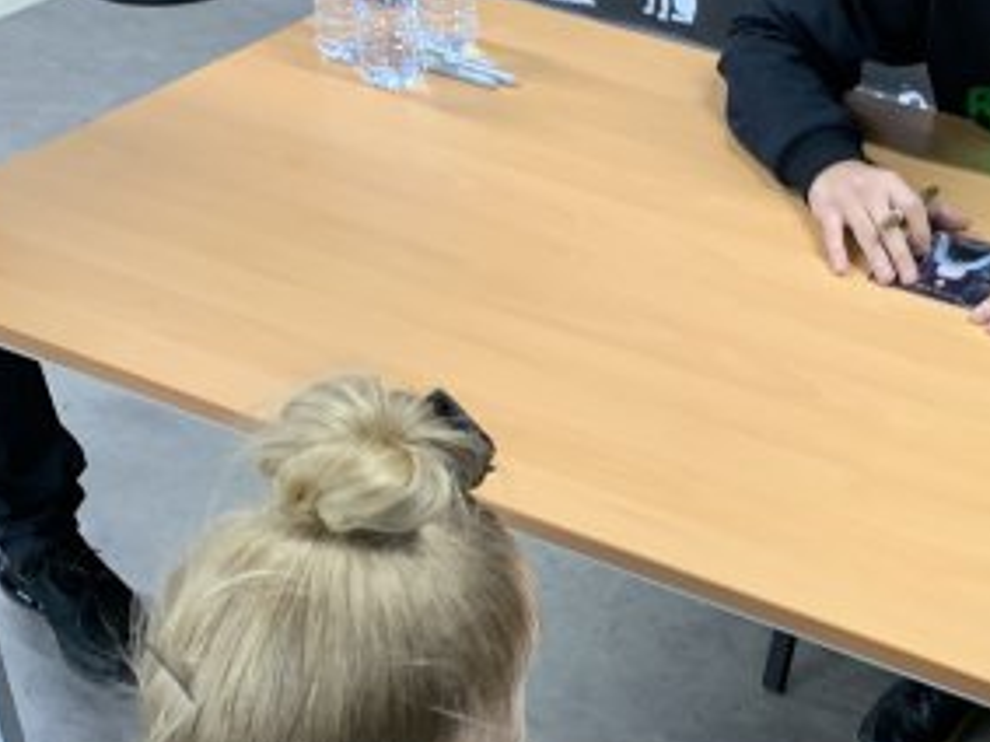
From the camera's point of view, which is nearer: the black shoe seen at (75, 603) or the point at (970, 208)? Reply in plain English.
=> Pretty sure it's the point at (970, 208).
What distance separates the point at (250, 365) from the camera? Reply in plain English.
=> Around 194 centimetres.
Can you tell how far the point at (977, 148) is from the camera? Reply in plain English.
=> I'd say 232 centimetres.
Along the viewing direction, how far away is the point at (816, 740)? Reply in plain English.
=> Looks like 258 centimetres.
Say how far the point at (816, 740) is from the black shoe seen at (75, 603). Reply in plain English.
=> About 75 centimetres, straight-line.
